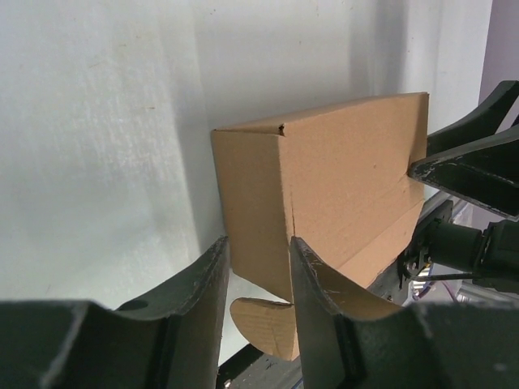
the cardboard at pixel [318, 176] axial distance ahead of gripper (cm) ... 3.1
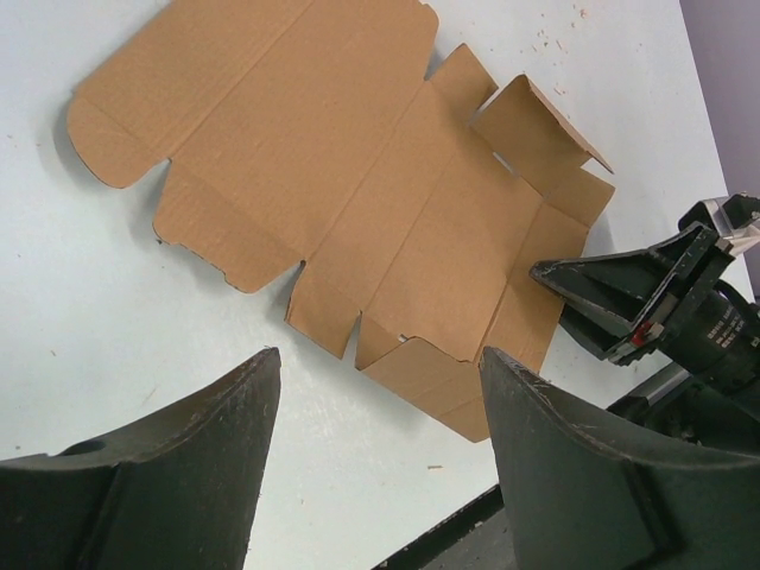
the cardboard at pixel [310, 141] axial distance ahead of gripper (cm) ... 16.8
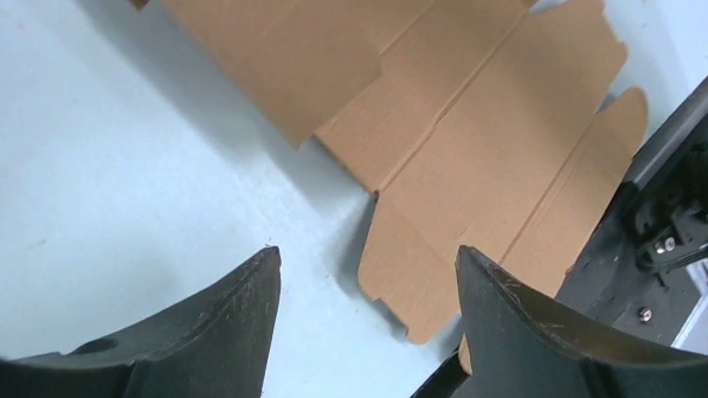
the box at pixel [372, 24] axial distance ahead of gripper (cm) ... 14.8
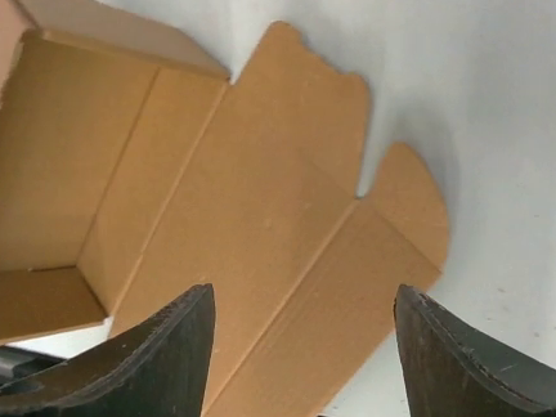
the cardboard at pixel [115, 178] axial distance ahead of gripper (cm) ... 14.2
